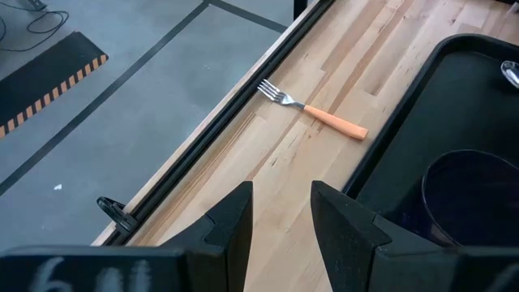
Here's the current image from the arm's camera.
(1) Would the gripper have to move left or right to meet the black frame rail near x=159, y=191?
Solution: Left.
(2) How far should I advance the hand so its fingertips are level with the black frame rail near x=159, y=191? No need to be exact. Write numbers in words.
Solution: Two hundred sixty-five millimetres.
